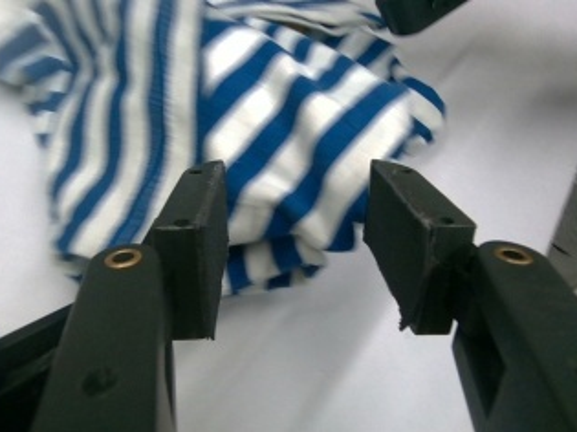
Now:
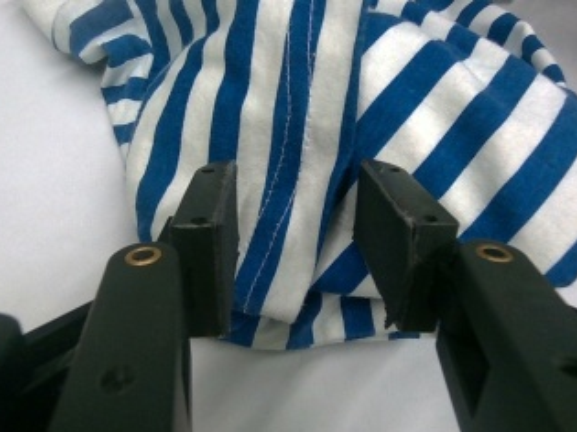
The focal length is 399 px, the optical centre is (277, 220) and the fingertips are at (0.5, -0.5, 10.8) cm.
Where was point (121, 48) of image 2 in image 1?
[40, 69]
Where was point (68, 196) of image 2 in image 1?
out of view
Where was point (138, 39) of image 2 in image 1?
[53, 59]
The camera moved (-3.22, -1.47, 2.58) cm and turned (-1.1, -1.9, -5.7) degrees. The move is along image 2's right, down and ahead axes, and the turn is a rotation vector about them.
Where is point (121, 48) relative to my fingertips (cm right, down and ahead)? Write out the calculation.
Same point in image 1: (40, 69)
Lens distortion: small
Without the rotation = (40, 69) rotated by (1.1, 1.9, 5.7) degrees = (72, 41)
Parallax in x = 72 - 121 = -49 px
Pixels from centre = 72 - 277 = -205 px
Depth = (focal length * move right - pixels from centre * move ahead) / parallax = (399 * (-3.22) - (-205) * 2.58) / (-49) = (-1284.78 - (-528.9)) / (-49) = -755.88 / (-49) = 15.4 cm
Right of the camera = (x - centre x) * depth / focal length = (121 - 277) * 15.4 / 399 = -6.0 cm
Down from the camera = (y - centre y) * depth / focal length = (48 - 220) * 15.4 / 399 = -6.6 cm
From the fingertips = (right, down, depth) - fingertips = (-6.0, -6.6, 15.4) - (0.5, -0.5, 10.8) = (-6.5, -6.1, 4.6) cm
Would closing now pinch that exact spot? no
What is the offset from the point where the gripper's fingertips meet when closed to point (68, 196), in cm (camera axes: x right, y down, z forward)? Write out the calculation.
Same point in image 1: out of view, so can't triangulate
Depth ~ 13.0 cm
Right of the camera = (x - centre x) * depth / focal length = (68 - 277) * 13.0 / 399 = -6.8 cm
Down from the camera = (y - centre y) * depth / focal length = (196 - 220) * 13.0 / 399 = -0.8 cm
From the fingertips = (right, down, depth) - fingertips = (-6.8, -0.8, 13.0) - (0.5, -0.5, 10.8) = (-7.3, -0.3, 2.2) cm
Would closing now pinch that exact spot? no
